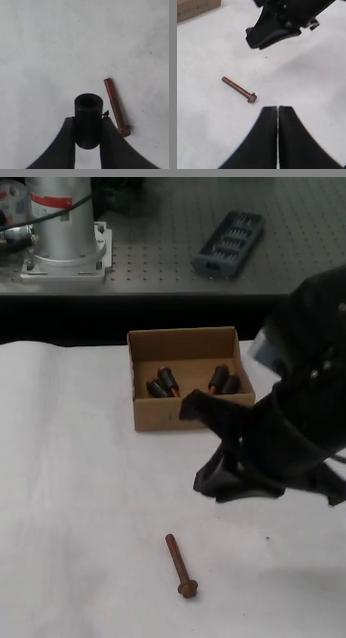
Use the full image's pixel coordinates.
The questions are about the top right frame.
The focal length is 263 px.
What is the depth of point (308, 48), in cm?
58.5
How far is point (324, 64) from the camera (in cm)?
56.6
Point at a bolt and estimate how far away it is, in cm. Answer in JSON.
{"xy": [238, 89], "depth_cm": 47.2}
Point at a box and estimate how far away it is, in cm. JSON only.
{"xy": [184, 11], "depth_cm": 53.5}
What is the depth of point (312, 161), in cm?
7.4
